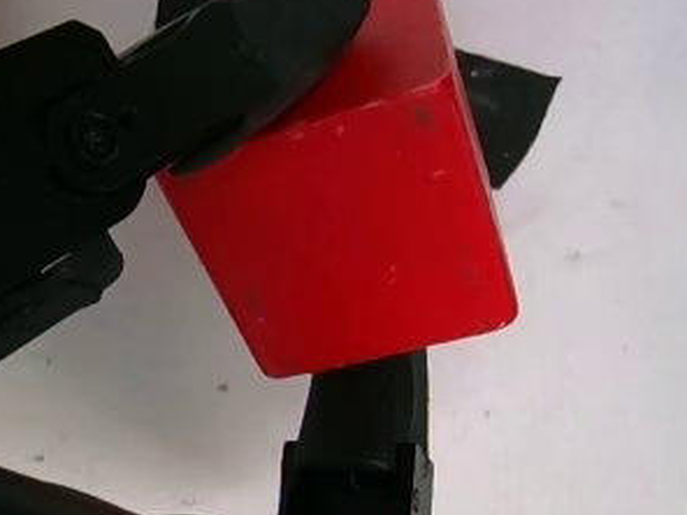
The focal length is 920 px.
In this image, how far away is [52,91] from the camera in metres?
0.09

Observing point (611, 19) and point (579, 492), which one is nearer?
point (611, 19)

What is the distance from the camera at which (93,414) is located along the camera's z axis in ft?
0.79

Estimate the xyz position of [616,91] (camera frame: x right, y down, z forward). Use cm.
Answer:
(5.7, -3.5, 20.9)

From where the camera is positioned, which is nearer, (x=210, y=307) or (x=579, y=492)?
(x=210, y=307)

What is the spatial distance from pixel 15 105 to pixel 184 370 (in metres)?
0.16

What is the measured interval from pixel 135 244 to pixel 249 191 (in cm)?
9.0

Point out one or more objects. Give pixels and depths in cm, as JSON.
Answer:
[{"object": "red block", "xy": [342, 221], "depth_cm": 12.7}]

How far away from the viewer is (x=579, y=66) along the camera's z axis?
20.2 centimetres

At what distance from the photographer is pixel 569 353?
268 mm

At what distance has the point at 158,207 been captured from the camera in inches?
7.94

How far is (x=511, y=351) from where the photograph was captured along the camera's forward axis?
26.1 centimetres

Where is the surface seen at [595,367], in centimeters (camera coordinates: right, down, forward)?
(7.2, 3.2, 27.5)

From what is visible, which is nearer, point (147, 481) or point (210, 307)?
point (210, 307)

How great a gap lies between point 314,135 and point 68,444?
6.36 inches

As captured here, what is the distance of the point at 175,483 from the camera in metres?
0.27

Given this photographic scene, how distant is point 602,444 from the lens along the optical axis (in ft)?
0.99

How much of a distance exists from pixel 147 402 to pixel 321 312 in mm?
118
